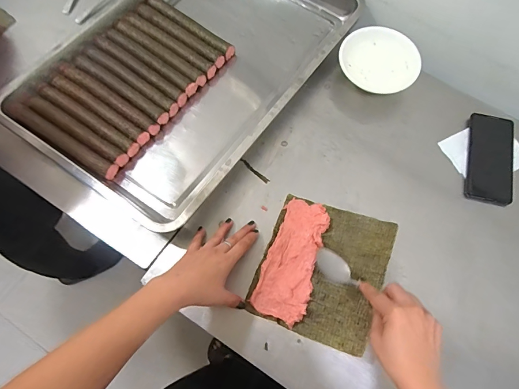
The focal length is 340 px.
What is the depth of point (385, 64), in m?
0.62
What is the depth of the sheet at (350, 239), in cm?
51.0
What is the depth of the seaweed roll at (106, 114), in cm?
58.1
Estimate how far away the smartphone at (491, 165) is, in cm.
60.2
